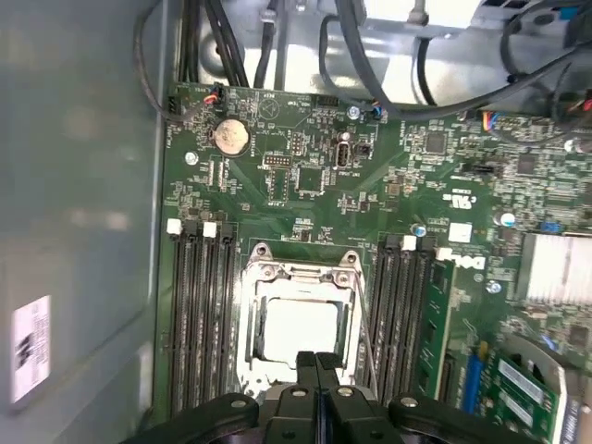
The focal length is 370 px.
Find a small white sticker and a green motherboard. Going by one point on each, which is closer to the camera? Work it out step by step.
Small white sticker: pixel (30, 341), depth ≈ 11.8 cm
Green motherboard: pixel (327, 180), depth ≈ 22.6 cm
Compare the depths: 11.8 < 22.6
Answer: small white sticker
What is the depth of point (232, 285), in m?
0.230
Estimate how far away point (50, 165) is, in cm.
12.0
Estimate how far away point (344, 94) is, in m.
0.224
